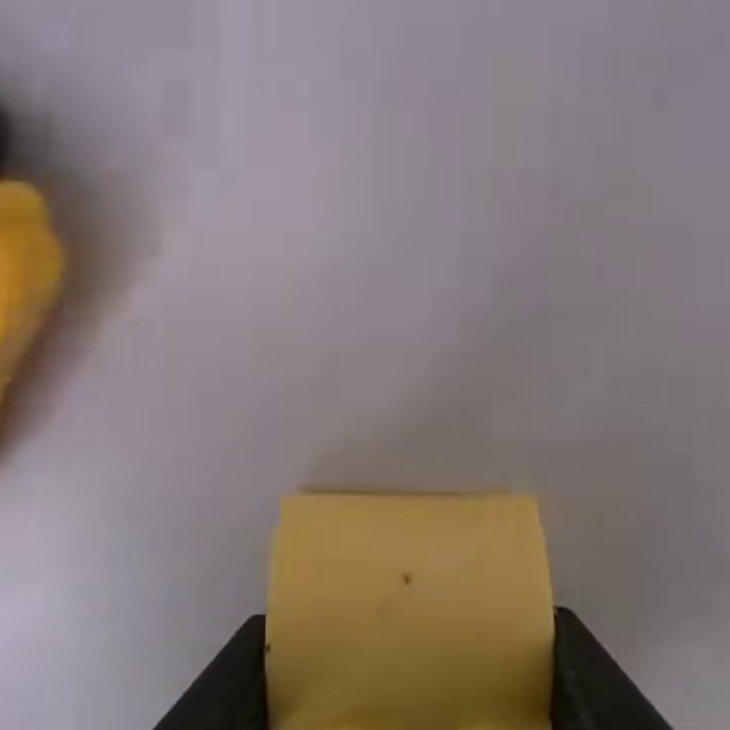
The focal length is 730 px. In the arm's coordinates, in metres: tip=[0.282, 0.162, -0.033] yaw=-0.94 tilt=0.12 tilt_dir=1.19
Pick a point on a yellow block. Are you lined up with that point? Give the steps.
Yellow block: pixel (409, 602)
Spot straight below the gripper: (406, 652)
Offset right in the picture ~ 0.002 m
Offset up in the picture ~ 0.016 m
Picture right, in the arm's axes = (cos(yaw), sin(yaw)) = (cos(-0.94), sin(-0.94)) = (0.590, -0.808)
Picture up, in the arm's axes = (-sin(yaw), cos(yaw)) = (0.808, 0.590)
Move = offset right * picture right + offset up * picture up = 0.002 * (0.590, -0.808) + 0.016 * (0.808, 0.590) = (0.014, 0.008) m
Goal = tip + move = (0.282, 0.162) + (0.014, 0.008) = (0.296, 0.170) m
Length of the move = sqrt(0.014**2 + 0.008**2) = 0.016 m
Lined up (within 0.02 m)? 0.016 < 0.02, so yes
